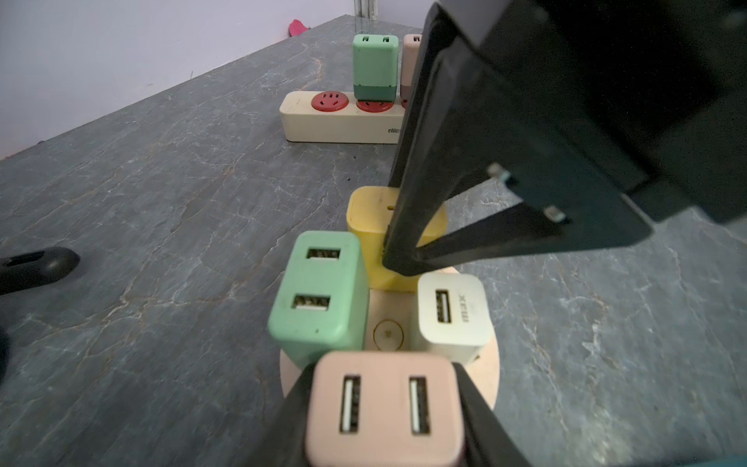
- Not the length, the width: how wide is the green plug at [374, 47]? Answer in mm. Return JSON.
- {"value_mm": 39}
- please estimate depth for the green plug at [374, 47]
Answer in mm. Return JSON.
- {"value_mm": 223}
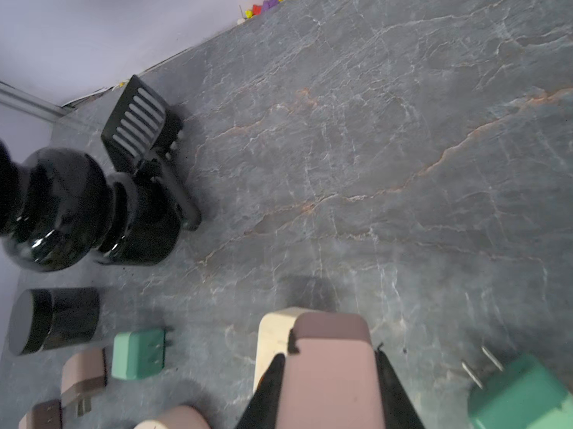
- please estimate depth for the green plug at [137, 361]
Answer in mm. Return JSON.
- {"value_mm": 243}
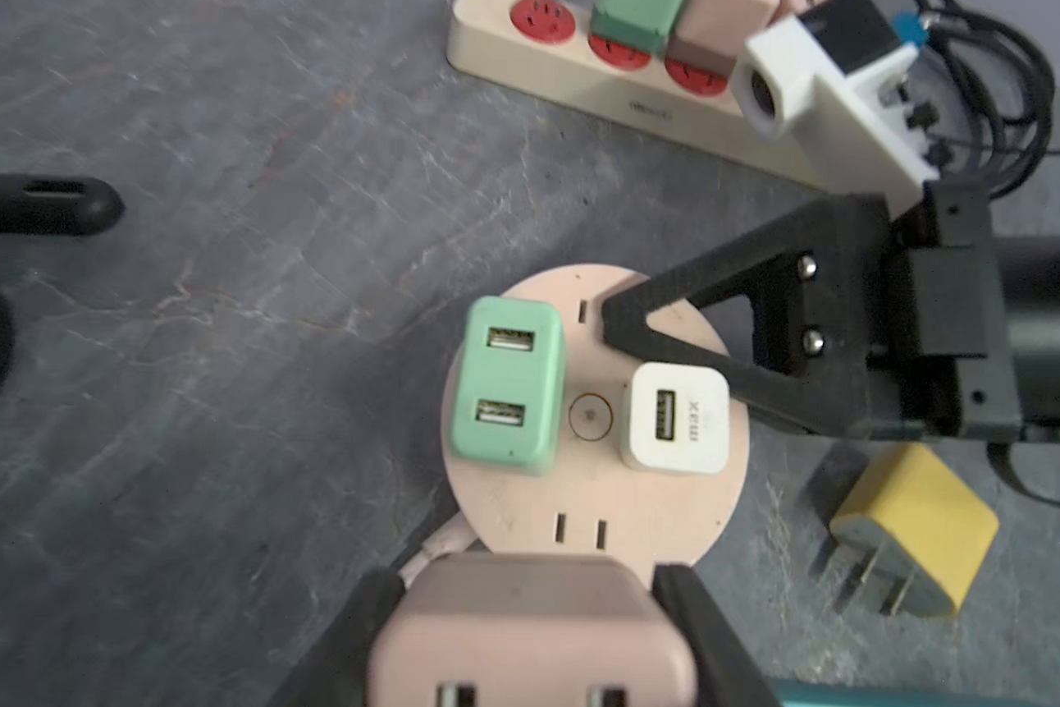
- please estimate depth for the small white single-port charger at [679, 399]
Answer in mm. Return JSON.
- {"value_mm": 144}
